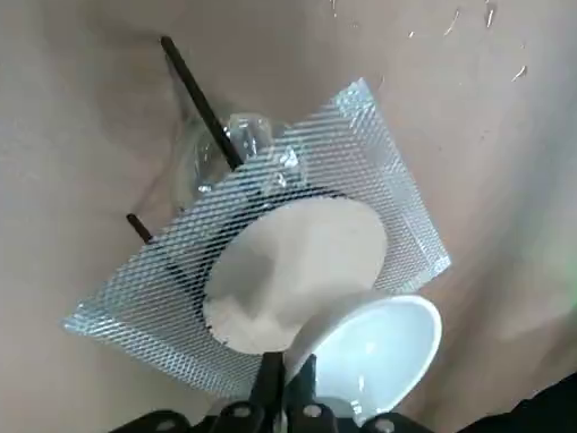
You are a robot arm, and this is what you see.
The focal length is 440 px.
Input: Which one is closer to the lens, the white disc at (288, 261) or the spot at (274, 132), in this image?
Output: The white disc at (288, 261).
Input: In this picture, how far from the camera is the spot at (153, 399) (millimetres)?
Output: 385 mm.
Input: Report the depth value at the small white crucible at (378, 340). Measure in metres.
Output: 0.164 m.
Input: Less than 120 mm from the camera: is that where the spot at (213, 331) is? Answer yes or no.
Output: No.
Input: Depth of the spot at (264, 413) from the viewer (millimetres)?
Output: 112 mm.
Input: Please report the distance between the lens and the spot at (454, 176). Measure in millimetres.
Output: 391 mm.
